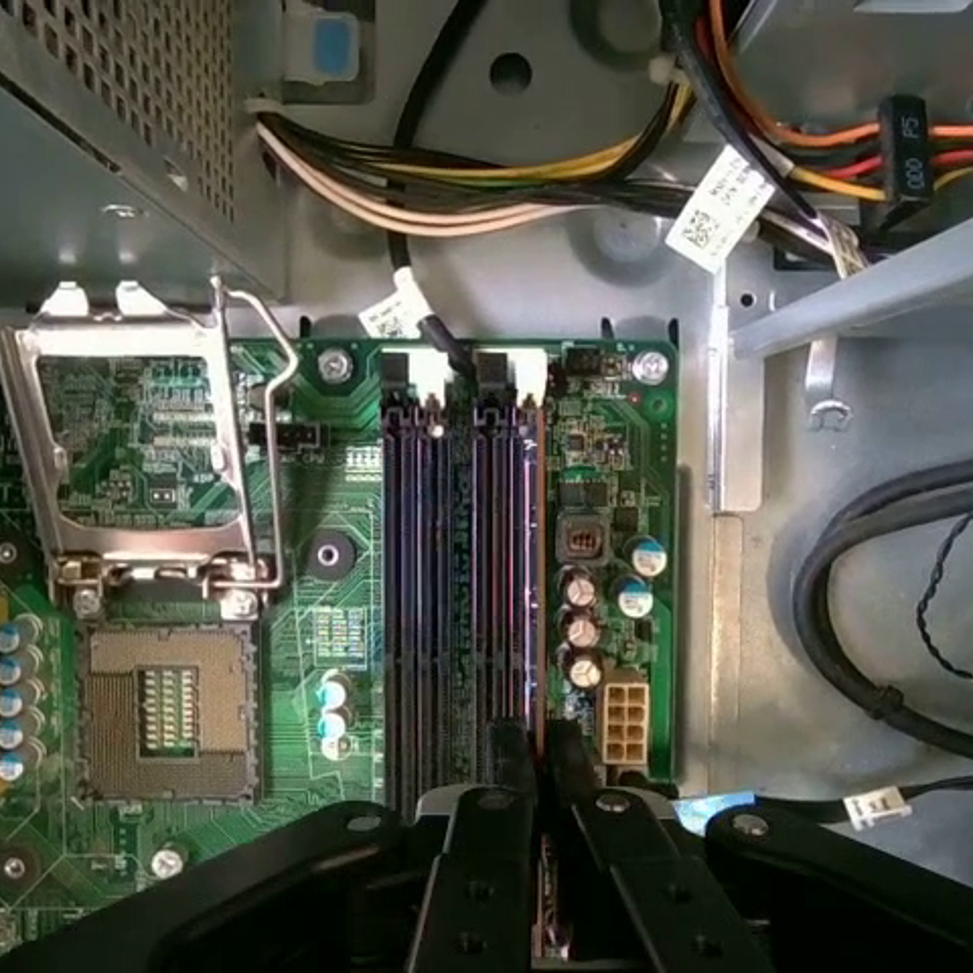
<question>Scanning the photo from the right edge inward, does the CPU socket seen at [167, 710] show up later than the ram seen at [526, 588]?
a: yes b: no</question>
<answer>a</answer>
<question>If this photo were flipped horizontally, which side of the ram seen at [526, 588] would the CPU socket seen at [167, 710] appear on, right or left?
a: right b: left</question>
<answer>a</answer>
